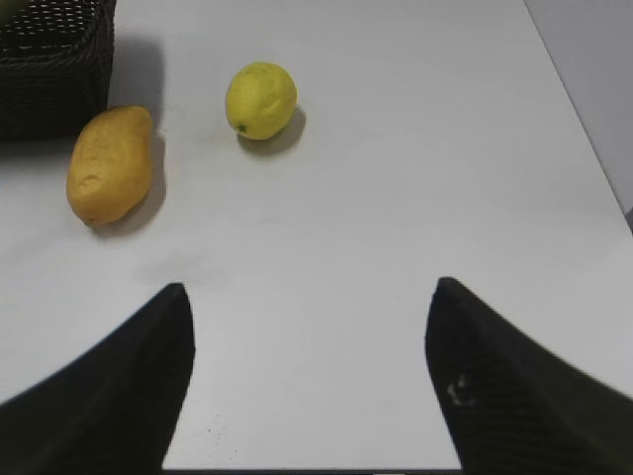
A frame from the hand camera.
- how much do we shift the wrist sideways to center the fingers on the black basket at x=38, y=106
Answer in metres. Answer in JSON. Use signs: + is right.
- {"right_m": -0.244}
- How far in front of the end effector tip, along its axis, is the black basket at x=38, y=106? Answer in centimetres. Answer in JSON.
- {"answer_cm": 35.5}
